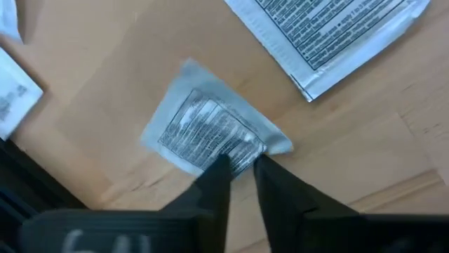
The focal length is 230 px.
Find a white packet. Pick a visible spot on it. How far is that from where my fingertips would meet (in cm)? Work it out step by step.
Where the fingertips would meet: pixel (247, 168), depth ≈ 11.0 cm
White packet: pixel (206, 124), depth ≈ 9.1 cm
Forward = object depth − fingertip depth = 9.1 − 11.0 = -1.9 cm
Right of the fingertips ≈ -1.8 cm
Down from the fingertips ≈ -2.1 cm
Total distance = √(forward² + right² + down²) = √((-1.9)² + (-1.8)² + (-2.1)²) = 3.4 cm
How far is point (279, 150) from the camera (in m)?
0.090
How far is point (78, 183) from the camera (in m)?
0.127
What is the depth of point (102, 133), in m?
0.106
